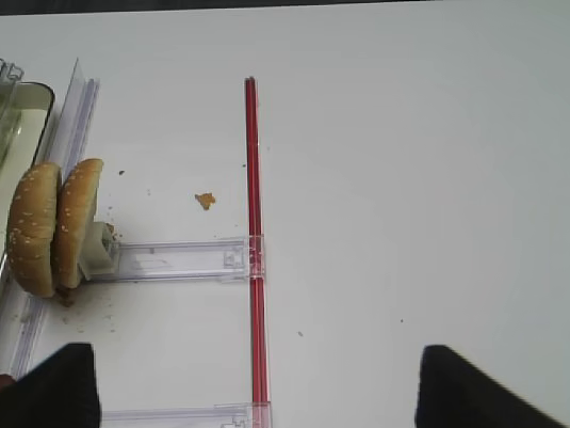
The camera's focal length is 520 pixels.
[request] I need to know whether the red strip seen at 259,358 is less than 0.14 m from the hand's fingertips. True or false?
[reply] False.
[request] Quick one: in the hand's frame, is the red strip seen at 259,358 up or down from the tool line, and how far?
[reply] 0.135 m down.
